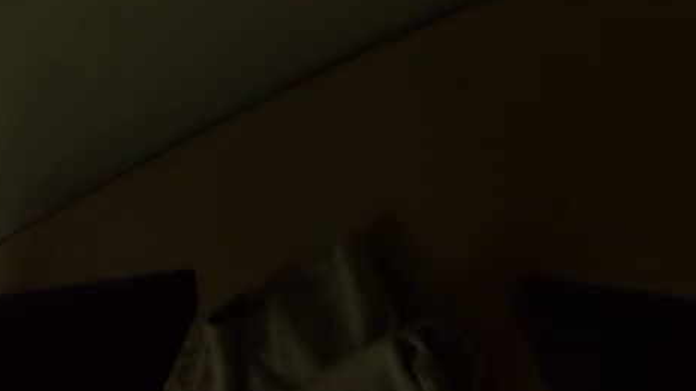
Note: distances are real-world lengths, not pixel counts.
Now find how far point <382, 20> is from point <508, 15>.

approx. 11.1 cm

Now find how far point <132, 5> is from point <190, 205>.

approx. 19.1 cm

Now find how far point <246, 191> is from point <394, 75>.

approx. 15.8 cm

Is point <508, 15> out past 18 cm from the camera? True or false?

true

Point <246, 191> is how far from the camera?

approx. 43.5 cm

